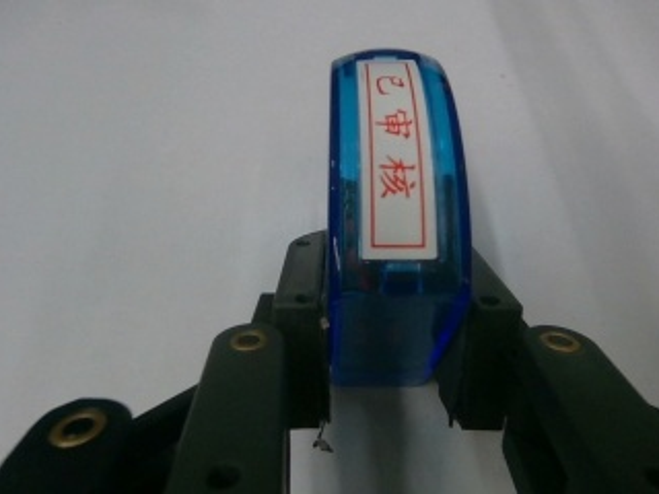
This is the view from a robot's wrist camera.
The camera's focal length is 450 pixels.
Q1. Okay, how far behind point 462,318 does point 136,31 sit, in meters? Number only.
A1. 0.104

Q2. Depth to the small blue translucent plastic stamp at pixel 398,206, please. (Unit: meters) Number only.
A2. 0.069

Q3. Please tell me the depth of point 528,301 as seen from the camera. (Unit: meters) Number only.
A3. 0.111

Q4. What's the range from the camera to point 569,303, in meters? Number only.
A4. 0.109

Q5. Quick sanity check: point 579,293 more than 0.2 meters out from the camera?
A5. Nope

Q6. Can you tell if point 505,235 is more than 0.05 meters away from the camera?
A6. Yep

